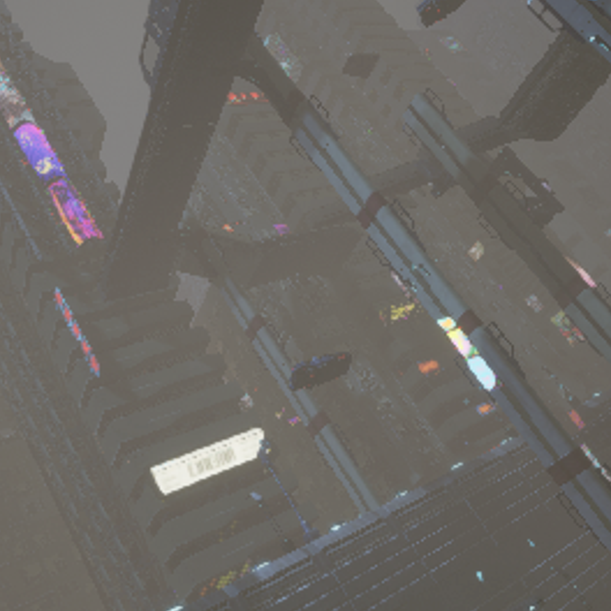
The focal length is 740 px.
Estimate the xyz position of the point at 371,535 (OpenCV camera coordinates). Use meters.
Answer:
(3.97, 14.34, 44.91)

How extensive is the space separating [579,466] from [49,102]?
191 feet

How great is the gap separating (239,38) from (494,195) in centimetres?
1925

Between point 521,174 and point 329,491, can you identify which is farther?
point 329,491

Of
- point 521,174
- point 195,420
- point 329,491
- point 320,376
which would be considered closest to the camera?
point 320,376

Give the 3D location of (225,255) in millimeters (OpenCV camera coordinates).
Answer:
(-7048, -4022, 63923)

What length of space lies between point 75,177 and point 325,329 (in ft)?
91.3

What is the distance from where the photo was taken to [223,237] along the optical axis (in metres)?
62.6

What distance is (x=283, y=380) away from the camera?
5470 cm

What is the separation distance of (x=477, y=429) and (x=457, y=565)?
24.0m

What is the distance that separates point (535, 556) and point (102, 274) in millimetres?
38657

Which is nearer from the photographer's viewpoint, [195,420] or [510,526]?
[510,526]

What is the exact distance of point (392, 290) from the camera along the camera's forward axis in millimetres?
75156

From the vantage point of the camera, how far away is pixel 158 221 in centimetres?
5726

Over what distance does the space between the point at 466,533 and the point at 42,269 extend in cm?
4054

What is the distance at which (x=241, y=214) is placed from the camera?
75567 millimetres

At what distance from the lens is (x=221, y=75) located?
4788cm

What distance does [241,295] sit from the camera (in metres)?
56.7

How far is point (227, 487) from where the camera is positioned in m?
57.3

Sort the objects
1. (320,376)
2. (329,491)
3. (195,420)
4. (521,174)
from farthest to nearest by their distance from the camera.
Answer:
(329,491) → (195,420) → (521,174) → (320,376)

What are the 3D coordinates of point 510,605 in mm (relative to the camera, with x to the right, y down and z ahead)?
(12628, 18777, 45423)

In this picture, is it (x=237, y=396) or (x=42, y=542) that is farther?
(x=42, y=542)

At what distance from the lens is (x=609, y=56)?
32.5 m
